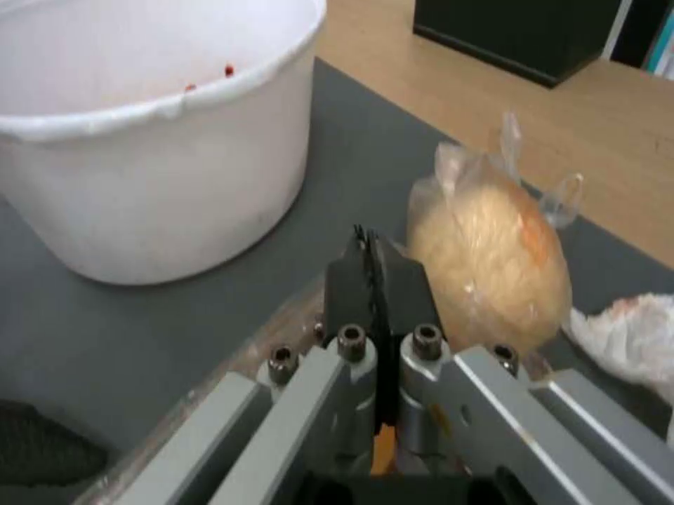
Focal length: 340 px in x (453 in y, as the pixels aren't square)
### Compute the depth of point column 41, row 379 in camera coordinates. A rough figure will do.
176 mm

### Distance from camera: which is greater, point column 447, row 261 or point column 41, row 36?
point column 41, row 36

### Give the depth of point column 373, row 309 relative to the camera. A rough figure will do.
110 mm

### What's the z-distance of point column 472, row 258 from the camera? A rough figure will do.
159 mm

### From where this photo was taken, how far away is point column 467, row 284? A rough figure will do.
160 mm

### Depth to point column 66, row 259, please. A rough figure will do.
204 mm

